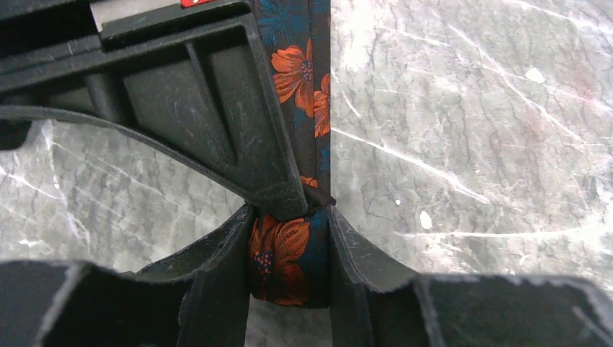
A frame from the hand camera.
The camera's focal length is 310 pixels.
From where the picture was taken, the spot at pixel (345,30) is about 19.0 centimeters away.
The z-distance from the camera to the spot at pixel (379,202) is 15.6 centimeters.
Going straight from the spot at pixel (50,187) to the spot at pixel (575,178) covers 27.4 centimeters.
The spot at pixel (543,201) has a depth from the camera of 15.1 centimeters.
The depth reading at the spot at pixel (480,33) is 18.4 centimeters.
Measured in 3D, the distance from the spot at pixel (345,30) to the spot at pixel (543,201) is 14.2 centimeters.
